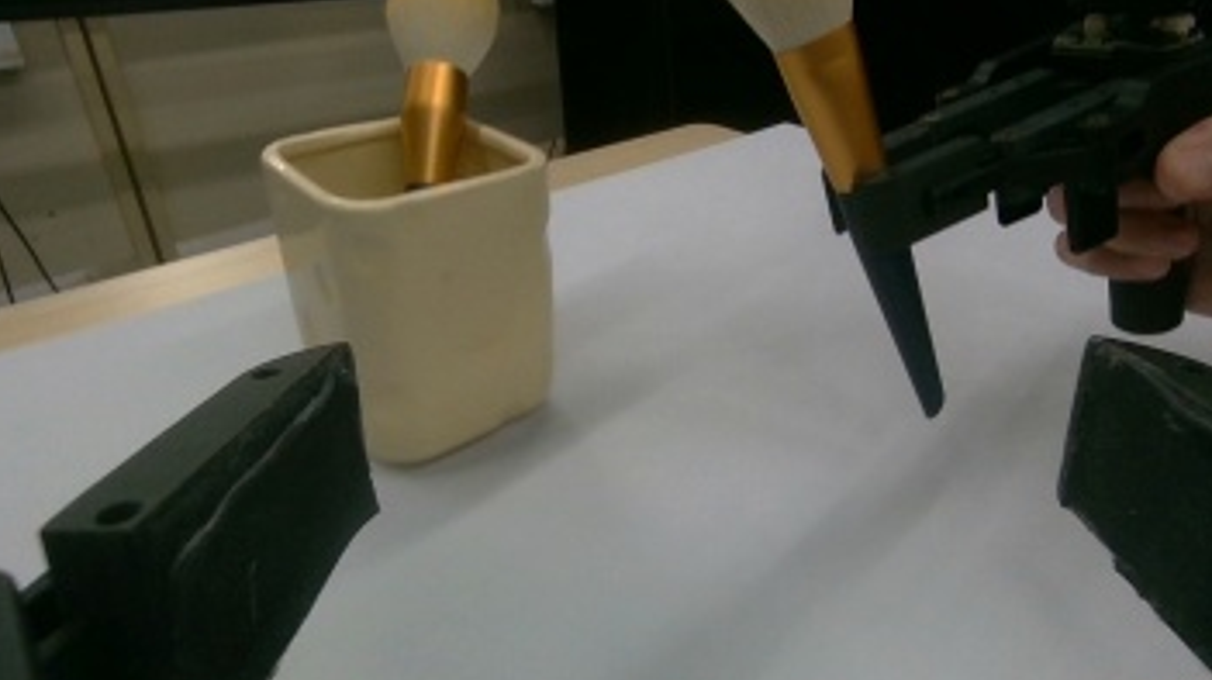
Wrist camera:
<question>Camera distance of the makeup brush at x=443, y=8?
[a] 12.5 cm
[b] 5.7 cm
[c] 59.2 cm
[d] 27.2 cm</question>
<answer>[d]</answer>
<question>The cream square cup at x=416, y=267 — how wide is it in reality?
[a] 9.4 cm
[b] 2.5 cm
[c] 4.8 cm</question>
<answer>[a]</answer>
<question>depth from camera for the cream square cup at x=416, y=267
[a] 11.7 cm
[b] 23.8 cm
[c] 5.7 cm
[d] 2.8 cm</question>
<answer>[b]</answer>
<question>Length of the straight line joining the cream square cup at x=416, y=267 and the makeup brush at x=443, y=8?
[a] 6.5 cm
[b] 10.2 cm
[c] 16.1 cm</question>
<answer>[b]</answer>
